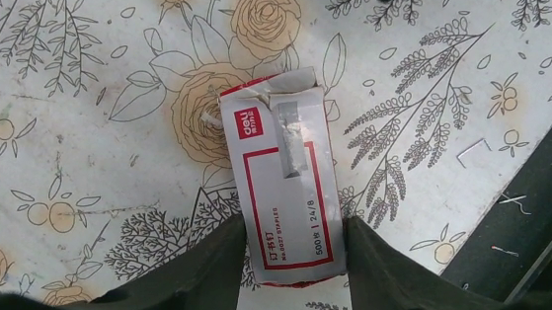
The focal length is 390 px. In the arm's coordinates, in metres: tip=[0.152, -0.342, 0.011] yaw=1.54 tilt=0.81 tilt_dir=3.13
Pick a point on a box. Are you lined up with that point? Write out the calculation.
Box: at (274, 116)
Spot straight below the gripper: (294, 223)
Error right in the picture ≈ -0.006 m
Error up in the picture ≈ 0.040 m
Picture right, in the arm's axes = (cos(yaw), sin(yaw)) = (cos(1.54), sin(1.54)) = (0.031, 1.000)
Picture up, in the arm's axes = (-sin(yaw), cos(yaw)) = (-1.000, 0.031)
Move = error right · picture right + error up · picture up = -0.006 · (0.031, 1.000) + 0.040 · (-1.000, 0.031) = (-0.040, -0.005) m
Target = tip + move = (0.152, -0.342) + (-0.040, -0.005) = (0.112, -0.347) m
Length of the move = √((-0.040)² + (-0.005)²) = 0.040 m
Lined up (within 0.02 m)? 0.040 ≥ 0.02, so no
